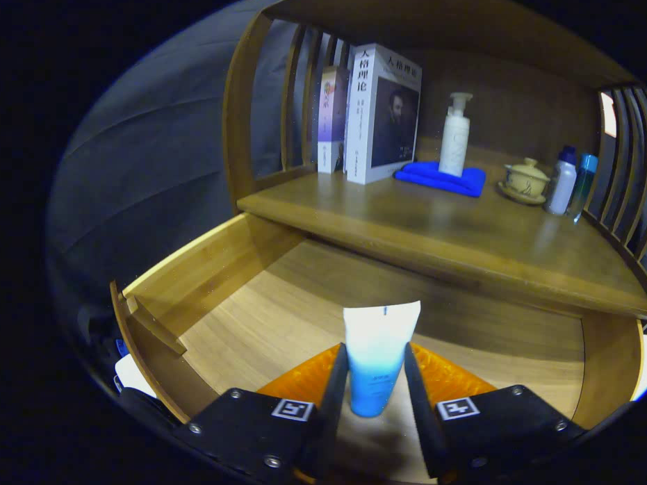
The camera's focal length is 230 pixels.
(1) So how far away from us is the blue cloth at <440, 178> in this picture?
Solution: 28.4 centimeters.
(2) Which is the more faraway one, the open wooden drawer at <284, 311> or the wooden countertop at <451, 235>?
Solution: The open wooden drawer.
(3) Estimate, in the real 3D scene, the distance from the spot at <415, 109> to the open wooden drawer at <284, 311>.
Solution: 41.0 centimeters.
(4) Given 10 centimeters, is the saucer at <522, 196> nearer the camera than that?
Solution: Nope.
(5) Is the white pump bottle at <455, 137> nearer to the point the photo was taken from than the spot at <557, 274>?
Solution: Nope.
